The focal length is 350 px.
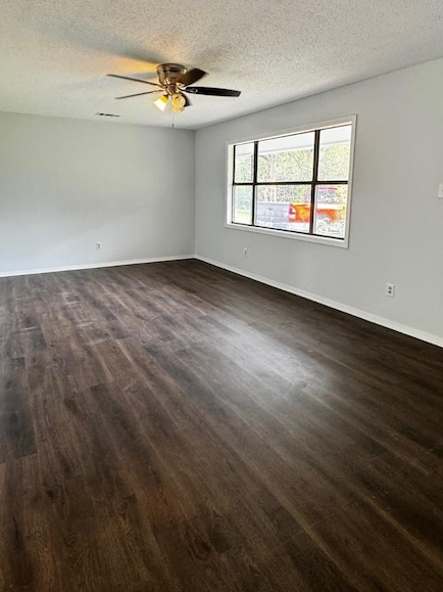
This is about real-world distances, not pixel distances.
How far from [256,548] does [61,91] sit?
174 inches

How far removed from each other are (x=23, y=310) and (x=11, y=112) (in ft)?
10.0

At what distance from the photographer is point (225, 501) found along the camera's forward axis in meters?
1.70

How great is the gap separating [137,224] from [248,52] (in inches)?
159

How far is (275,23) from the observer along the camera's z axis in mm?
2124

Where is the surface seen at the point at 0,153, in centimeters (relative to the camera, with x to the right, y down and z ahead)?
(-330, -213, 477)

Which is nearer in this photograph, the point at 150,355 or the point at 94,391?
the point at 94,391

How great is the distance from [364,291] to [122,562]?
3.22 meters

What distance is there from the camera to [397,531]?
1.61 m

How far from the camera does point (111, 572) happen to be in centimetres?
140

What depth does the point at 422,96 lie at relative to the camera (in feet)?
9.67

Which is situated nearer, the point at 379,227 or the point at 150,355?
the point at 150,355

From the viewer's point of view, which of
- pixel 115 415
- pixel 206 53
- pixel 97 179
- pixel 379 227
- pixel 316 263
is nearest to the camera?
pixel 115 415

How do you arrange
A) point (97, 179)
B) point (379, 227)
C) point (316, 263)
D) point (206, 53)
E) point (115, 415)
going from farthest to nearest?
1. point (97, 179)
2. point (316, 263)
3. point (379, 227)
4. point (206, 53)
5. point (115, 415)

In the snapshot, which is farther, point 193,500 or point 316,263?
point 316,263

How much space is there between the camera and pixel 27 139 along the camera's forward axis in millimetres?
4887

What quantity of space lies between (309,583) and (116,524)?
765mm

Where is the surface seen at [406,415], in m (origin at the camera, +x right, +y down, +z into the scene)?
(1.13, 0.70, 2.33)

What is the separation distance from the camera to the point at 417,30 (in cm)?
226

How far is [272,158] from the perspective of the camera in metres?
4.88

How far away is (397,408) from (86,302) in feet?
11.2

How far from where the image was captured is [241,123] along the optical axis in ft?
16.6

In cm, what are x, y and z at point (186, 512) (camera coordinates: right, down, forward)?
(-16, 90, 164)
